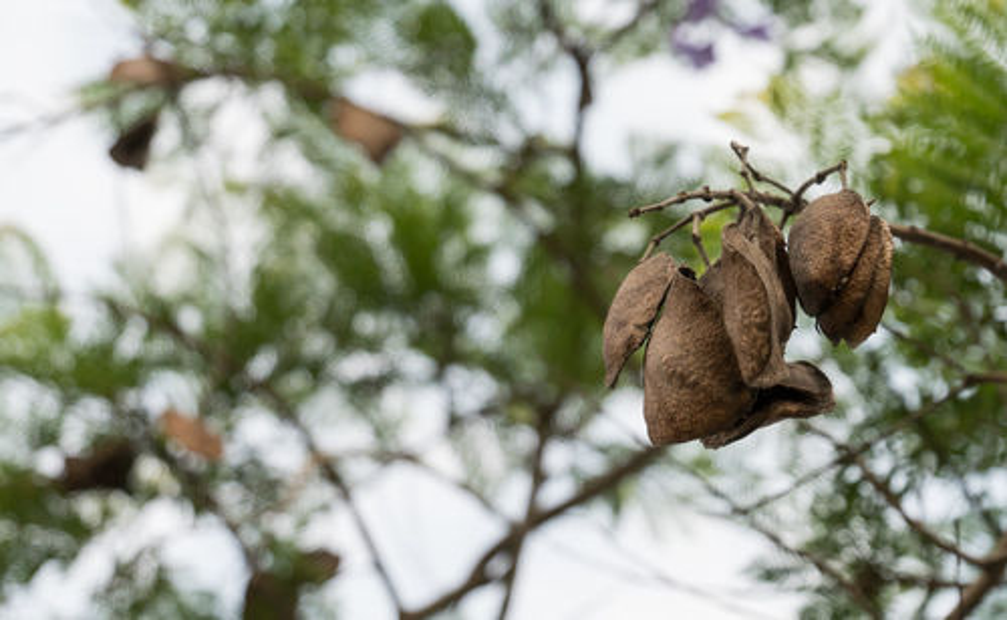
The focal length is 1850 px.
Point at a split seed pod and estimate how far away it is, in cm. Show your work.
Pixel: (754, 306)
Opposite edges: (742, 216), (766, 387)
Span in pixels = √((766 − 742)² + (387 − 216)²) = 173 px
Actual span ≈ 5.3 cm
Distance from the camera = focal length × actual span ÷ span in pixels = 1850 × 5.3 ÷ 173 = 56.7 cm
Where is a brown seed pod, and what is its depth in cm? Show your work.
Pixel: (691, 369)
Opposite edges: (685, 270), (693, 437)
Span in pixels = √((693 − 685)² + (437 − 270)²) = 167 px
Actual span ≈ 5.2 cm
Distance from the camera = focal length × actual span ÷ span in pixels = 1850 × 5.2 ÷ 167 = 57.6 cm
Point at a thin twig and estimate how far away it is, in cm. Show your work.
Pixel: (897, 502)
Opposite edges: (808, 425), (979, 564)
Span in pixels = √((979 − 808)² + (564 − 425)²) = 220 px
Actual span ≈ 8.9 cm
Distance from the camera = focal length × actual span ÷ span in pixels = 1850 × 8.9 ÷ 220 = 74.8 cm
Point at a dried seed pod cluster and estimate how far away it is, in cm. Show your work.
Pixel: (750, 321)
Opposite edges: (609, 385), (887, 228)
Span in pixels = √((887 − 609)² + (385 − 228)²) = 319 px
Actual span ≈ 10.0 cm
Distance from the camera = focal length × actual span ÷ span in pixels = 1850 × 10.0 ÷ 319 = 58.0 cm
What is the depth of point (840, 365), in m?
0.903
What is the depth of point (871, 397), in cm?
89.2
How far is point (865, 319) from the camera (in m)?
0.595
